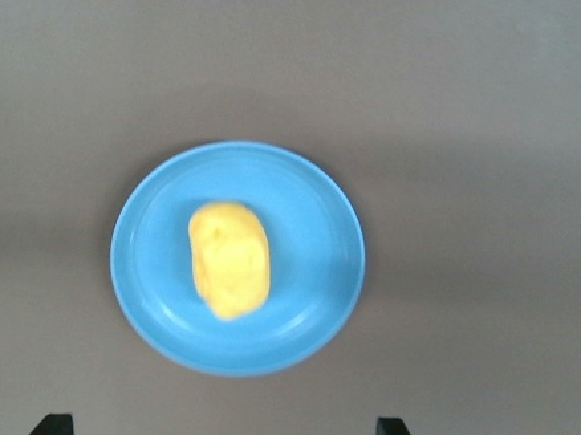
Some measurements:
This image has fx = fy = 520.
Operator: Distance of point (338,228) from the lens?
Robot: about 403 mm
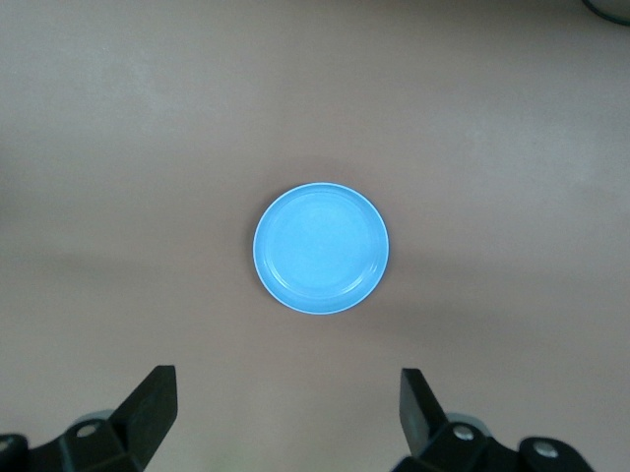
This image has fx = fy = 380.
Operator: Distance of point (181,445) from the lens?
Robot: about 629 mm
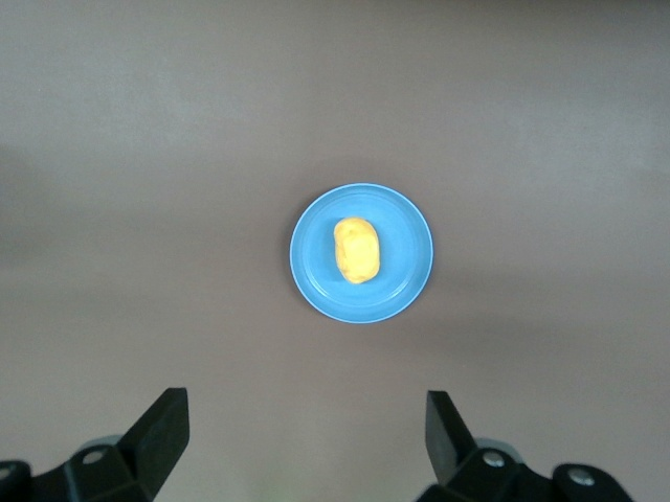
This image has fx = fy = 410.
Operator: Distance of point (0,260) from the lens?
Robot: about 566 mm
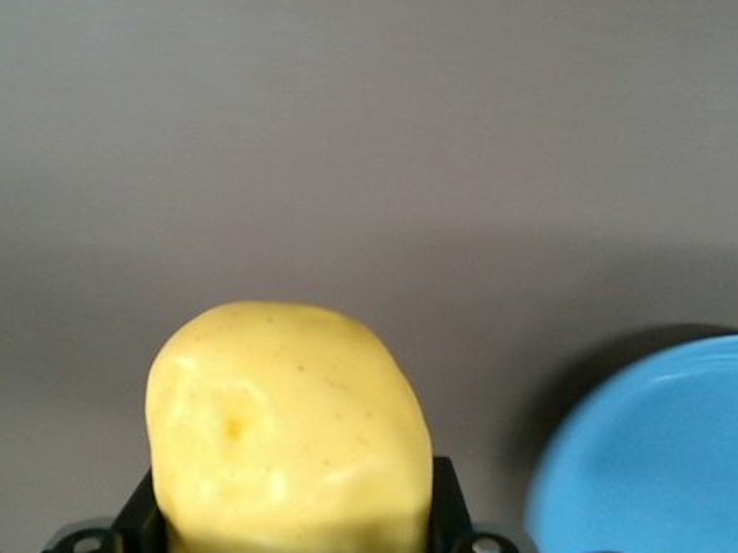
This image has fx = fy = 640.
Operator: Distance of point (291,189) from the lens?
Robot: about 313 mm
